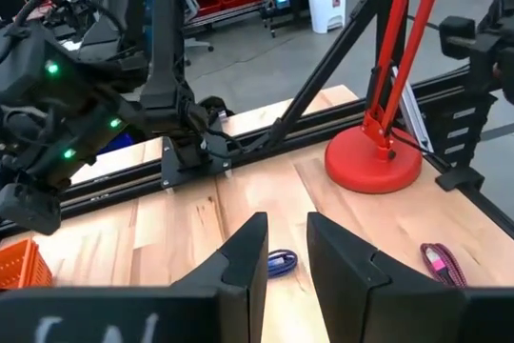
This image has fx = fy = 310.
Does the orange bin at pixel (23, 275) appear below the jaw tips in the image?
yes

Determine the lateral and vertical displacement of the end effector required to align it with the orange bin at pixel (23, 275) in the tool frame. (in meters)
left 0.298 and down 0.185

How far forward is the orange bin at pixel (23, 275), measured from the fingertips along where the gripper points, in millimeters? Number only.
206

